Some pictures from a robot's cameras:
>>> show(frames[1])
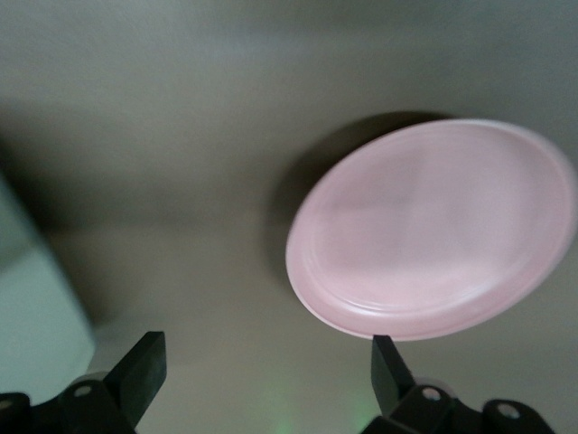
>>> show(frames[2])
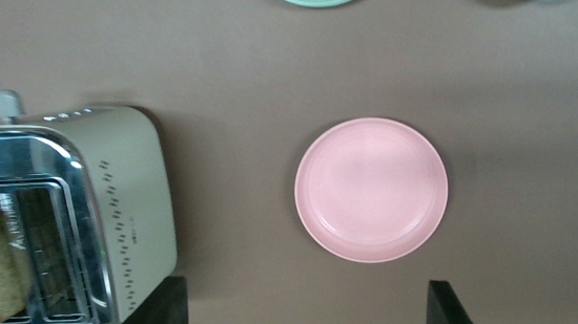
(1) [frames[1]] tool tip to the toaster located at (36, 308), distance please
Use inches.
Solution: 6.9
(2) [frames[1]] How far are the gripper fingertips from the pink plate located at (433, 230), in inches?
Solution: 6.6
